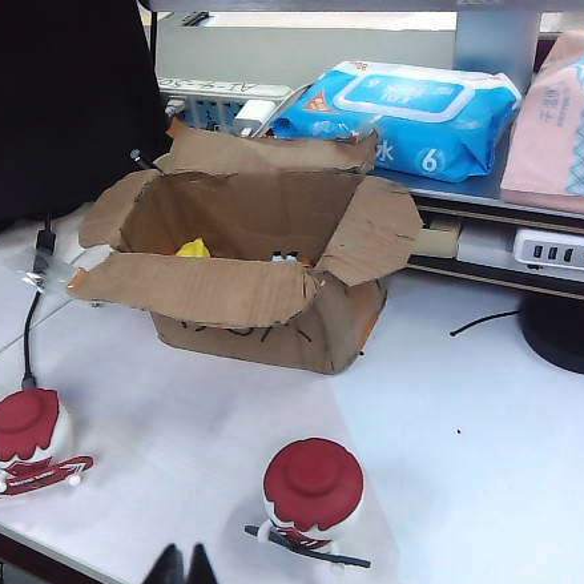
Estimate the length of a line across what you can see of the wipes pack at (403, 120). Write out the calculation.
Physical size ≈ 19.2 cm
Edge pixels: (286, 109), (502, 131)
Size in pixels = √((502 - 286)² + (131 - 109)²) = 217 px
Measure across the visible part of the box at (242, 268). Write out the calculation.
Physical size ≈ 20.2 cm
Edge pixels: (228, 355), (264, 139)
Size in pixels = √((264 - 228)² + (355 - 139)²) = 219 px
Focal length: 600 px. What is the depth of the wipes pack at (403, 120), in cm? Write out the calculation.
Depth = focal length · physical size / size in pixels = 600 · 19.2 / 217 = 53.1 cm
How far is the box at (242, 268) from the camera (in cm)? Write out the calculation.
Depth = focal length · physical size / size in pixels = 600 · 20.2 / 219 = 55.3 cm
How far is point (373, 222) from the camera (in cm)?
45.0
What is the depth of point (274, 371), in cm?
54.9
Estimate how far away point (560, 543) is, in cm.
40.3
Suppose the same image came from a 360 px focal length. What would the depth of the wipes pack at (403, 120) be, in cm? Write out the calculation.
Depth = focal length · physical size / size in pixels = 360 · 19.2 / 217 = 31.9 cm
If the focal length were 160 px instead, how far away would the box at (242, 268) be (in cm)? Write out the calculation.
Depth = focal length · physical size / size in pixels = 160 · 20.2 / 219 = 14.8 cm
